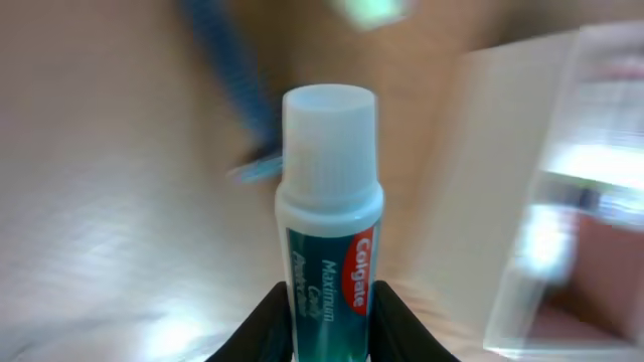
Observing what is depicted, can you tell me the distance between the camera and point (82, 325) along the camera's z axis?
18.2 centimetres

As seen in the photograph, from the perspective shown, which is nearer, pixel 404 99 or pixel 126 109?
pixel 126 109

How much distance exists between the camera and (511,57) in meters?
0.22

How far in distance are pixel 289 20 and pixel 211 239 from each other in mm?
142

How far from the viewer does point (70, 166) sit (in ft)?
0.55

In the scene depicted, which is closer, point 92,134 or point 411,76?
point 92,134

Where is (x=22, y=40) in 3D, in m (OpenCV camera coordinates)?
(-0.141, -0.066, 0.151)

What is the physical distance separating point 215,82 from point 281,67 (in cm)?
4.0

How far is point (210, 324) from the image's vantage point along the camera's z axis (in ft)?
0.69

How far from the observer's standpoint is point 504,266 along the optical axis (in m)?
0.19

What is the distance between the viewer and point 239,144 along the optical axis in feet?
0.65

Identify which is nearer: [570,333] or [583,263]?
[570,333]

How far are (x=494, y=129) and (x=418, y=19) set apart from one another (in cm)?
9.4

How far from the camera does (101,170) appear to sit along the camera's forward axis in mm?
172

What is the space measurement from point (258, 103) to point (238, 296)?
0.412 feet

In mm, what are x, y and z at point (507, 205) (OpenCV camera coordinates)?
(109, 14, 195)

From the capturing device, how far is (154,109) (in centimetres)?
17.7

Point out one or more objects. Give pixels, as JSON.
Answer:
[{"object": "toothpaste tube", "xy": [331, 191]}]
